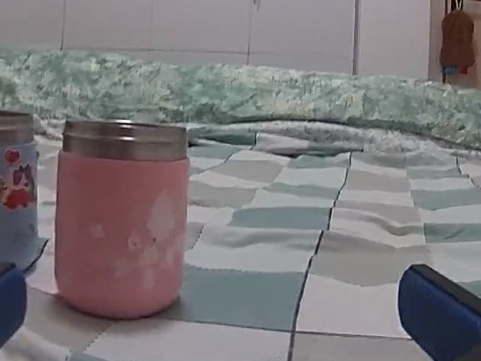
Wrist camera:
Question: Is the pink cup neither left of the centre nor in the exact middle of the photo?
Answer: no

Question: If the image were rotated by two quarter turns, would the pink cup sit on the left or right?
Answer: right

